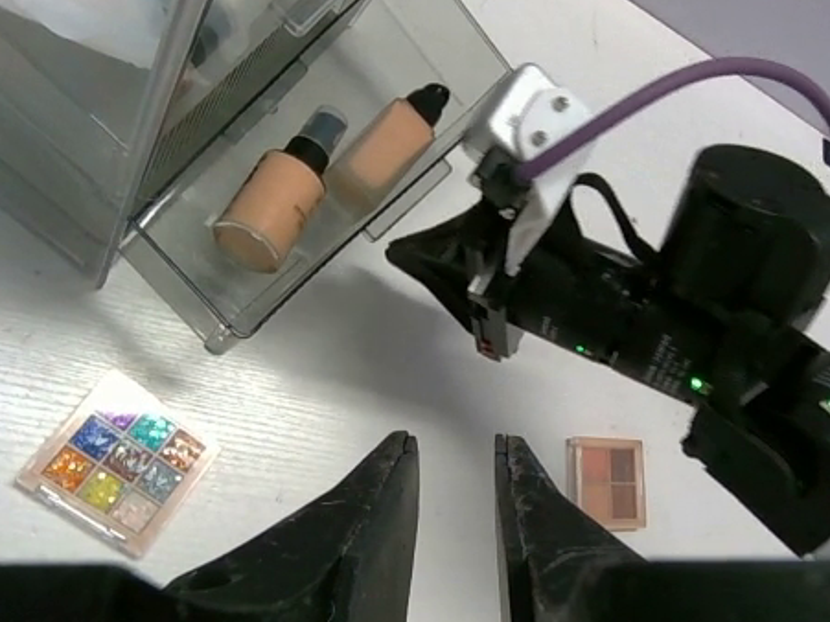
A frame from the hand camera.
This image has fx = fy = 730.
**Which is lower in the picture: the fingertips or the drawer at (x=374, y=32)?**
the fingertips

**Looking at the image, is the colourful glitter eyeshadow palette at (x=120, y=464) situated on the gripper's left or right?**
left

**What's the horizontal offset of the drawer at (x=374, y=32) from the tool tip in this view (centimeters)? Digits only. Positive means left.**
7.3

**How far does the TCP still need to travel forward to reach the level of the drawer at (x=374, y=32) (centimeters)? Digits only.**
42.0

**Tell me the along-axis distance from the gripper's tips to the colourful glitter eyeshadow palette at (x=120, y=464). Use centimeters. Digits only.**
11.4

